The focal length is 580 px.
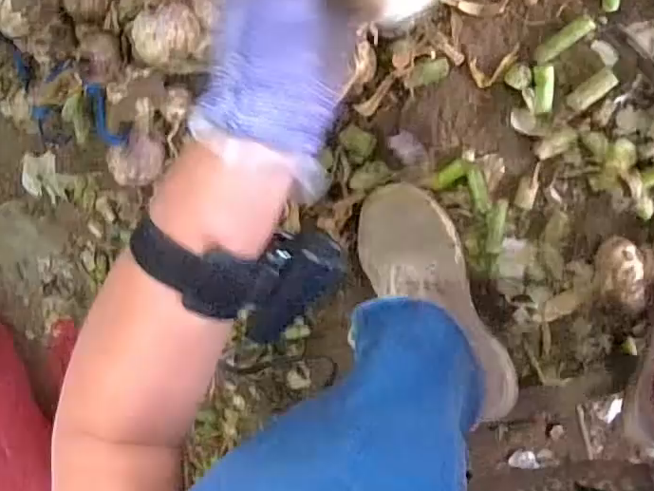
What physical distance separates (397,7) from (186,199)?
131 mm

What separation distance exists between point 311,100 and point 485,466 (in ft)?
1.70

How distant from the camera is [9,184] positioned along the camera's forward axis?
0.76 m

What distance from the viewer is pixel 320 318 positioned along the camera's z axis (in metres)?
0.64

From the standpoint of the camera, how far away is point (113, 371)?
26.4 cm

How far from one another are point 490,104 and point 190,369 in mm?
336

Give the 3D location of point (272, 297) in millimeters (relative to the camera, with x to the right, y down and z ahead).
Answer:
(-30, 27, 310)

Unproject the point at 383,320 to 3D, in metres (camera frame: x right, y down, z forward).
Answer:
(0.039, 0.052, 0.403)

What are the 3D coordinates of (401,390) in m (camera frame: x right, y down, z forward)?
(0.042, 0.086, 0.336)

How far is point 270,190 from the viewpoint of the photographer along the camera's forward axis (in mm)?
269

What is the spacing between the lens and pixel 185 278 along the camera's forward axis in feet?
0.88

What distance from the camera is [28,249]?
0.77 metres

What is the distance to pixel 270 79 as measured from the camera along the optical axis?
0.23m

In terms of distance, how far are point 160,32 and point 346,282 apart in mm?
312

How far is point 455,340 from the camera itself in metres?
0.43

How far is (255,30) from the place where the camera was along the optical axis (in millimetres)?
225
